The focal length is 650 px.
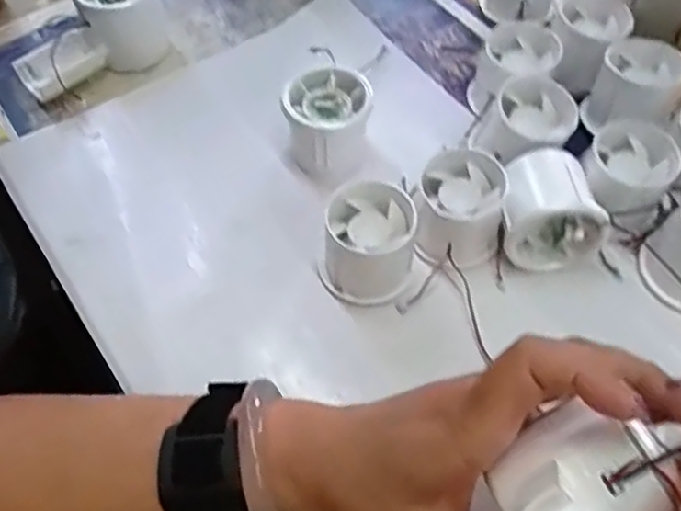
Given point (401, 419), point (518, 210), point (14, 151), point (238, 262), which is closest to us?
point (401, 419)

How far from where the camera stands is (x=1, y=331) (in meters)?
0.617

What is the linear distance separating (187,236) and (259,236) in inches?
1.78

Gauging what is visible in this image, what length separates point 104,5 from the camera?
44.6 cm

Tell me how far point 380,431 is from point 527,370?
0.068 metres

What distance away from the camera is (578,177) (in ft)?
1.205

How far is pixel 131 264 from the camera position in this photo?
1.294 ft

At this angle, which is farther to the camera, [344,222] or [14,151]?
[14,151]

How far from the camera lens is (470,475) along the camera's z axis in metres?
0.237

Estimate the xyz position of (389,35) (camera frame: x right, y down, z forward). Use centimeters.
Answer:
(3.9, -17.4, 51.3)

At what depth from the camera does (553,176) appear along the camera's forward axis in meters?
0.364

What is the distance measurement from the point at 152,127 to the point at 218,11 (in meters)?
0.129

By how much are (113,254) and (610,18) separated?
14.81 inches

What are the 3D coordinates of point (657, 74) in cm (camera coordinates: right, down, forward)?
(21.0, -11.9, 42.9)

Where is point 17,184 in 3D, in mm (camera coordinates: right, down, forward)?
(-214, -47, 428)

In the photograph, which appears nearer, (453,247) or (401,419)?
(401,419)

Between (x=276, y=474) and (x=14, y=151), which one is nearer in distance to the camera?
(x=276, y=474)

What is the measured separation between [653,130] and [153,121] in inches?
13.14

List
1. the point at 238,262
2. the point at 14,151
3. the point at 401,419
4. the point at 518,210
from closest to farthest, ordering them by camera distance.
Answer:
the point at 401,419
the point at 518,210
the point at 238,262
the point at 14,151

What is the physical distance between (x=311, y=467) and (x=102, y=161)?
0.910ft

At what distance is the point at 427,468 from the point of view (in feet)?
0.780

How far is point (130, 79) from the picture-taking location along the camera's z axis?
48.3 cm

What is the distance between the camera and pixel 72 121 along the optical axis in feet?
1.520
